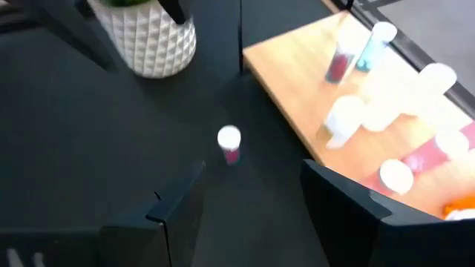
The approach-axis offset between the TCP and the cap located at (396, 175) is 9cm.
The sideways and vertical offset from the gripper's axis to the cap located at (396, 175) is 13cm right and 5cm down.
